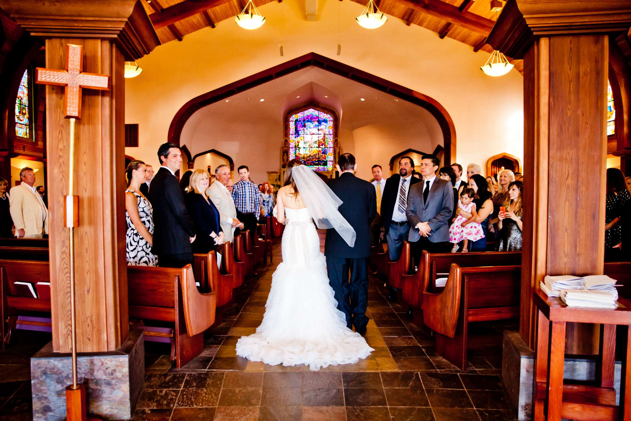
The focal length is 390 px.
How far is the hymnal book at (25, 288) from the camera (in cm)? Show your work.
Opposite edges: (14, 282), (37, 297)
True size ≈ 20.1 cm
Size in the image = √((37 - 14)² + (297 - 282)²) = 27 px
Distance = focal length · true size / size in the image = 390 · 20.1 / 27 = 290.3 cm
